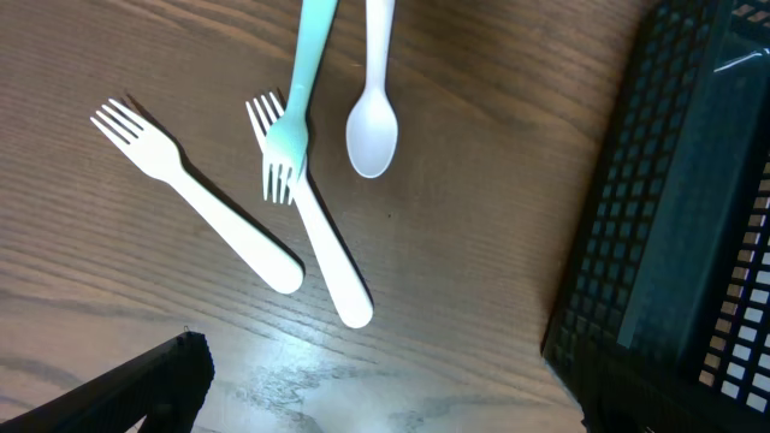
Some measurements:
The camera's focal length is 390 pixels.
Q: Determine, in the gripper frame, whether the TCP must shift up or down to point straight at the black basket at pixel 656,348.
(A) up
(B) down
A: (B) down
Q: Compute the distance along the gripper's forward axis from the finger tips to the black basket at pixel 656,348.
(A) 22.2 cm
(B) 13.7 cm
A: (B) 13.7 cm
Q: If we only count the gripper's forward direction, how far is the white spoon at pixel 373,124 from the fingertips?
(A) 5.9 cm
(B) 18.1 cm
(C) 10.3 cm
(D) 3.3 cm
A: (B) 18.1 cm
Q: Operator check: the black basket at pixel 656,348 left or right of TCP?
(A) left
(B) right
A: (B) right
